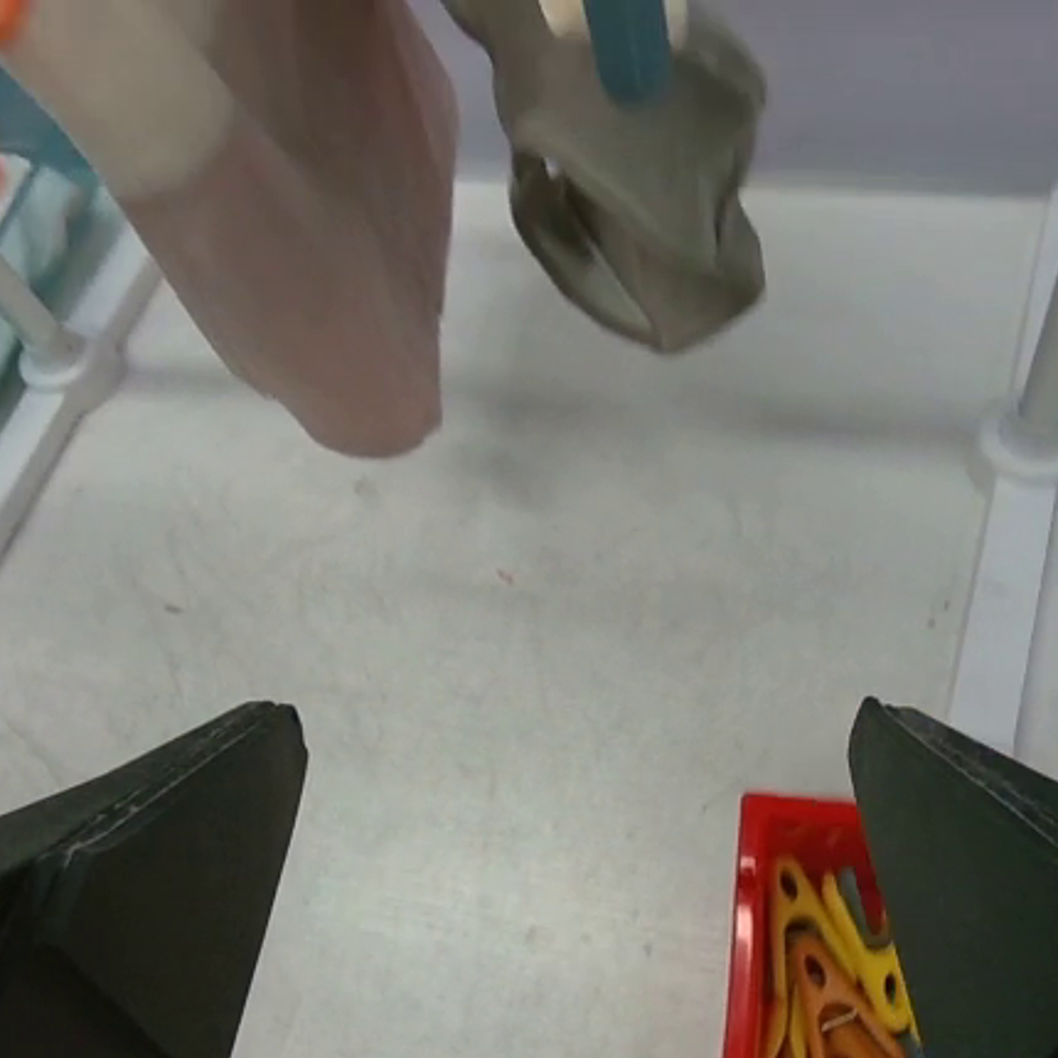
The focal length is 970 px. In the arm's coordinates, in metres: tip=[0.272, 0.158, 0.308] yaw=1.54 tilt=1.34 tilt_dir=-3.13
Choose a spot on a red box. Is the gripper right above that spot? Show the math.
Red box: at (813, 830)
Where the gripper would land: (676, 945)
Offset right in the image ≈ 0.058 m
Offset up in the image ≈ 0.035 m
Image right, in the arm's axes = (cos(yaw), sin(yaw)) = (cos(1.54), sin(1.54)) = (0.031, 1.000)
Image up, in the arm's axes = (-sin(yaw), cos(yaw)) = (-1.000, 0.031)
Move = offset right × image right + offset up × image up = 0.058 × (0.031, 1.000) + 0.035 × (-1.000, 0.031) = (-0.033, 0.059) m
Goal = tip + move = (0.272, 0.158) + (-0.033, 0.059) = (0.239, 0.217) m
Distance to move = √((-0.033)² + 0.059²) = 0.068 m
Lined up (within 0.02 m)? 0.068 ≥ 0.02, so no
